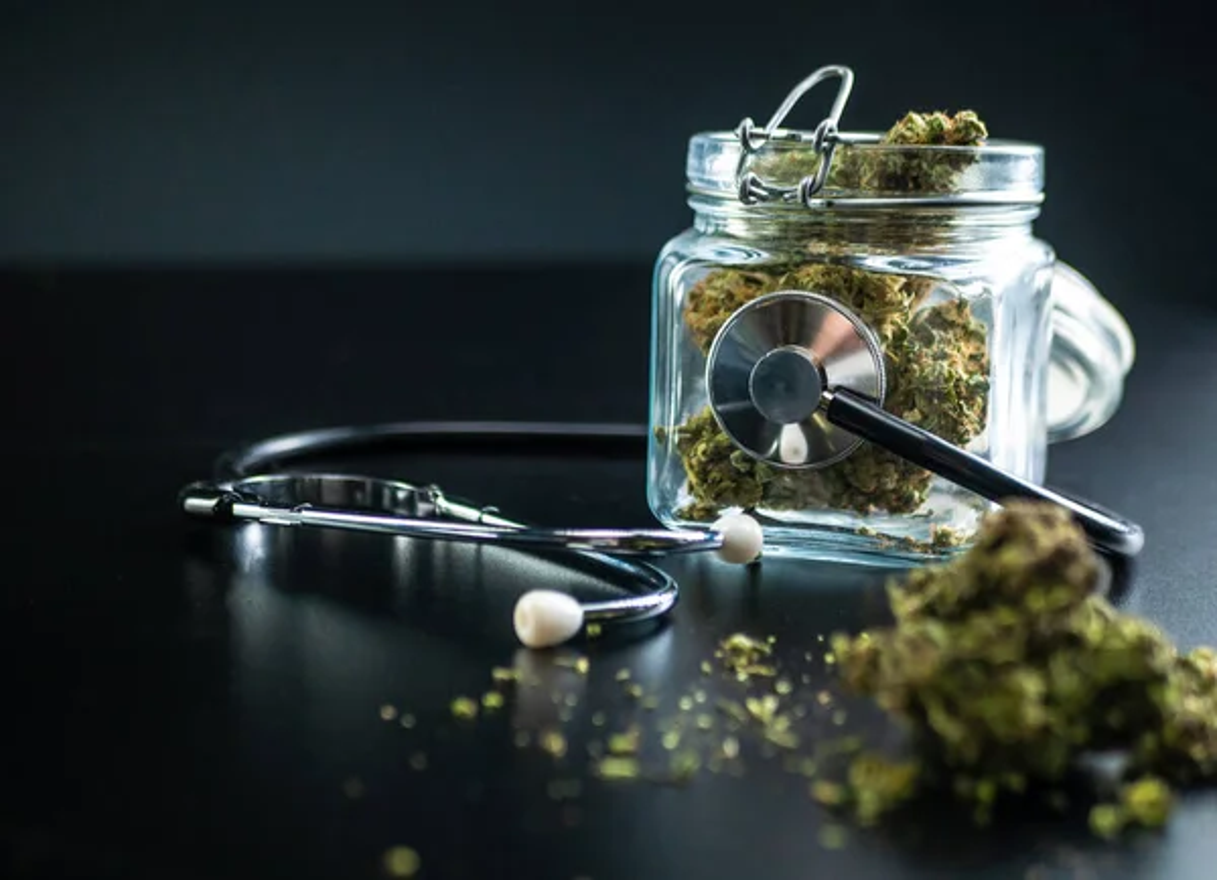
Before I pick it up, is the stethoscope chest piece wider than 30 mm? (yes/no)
yes
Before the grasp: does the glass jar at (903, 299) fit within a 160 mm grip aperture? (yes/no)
yes
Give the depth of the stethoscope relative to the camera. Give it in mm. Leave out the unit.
721
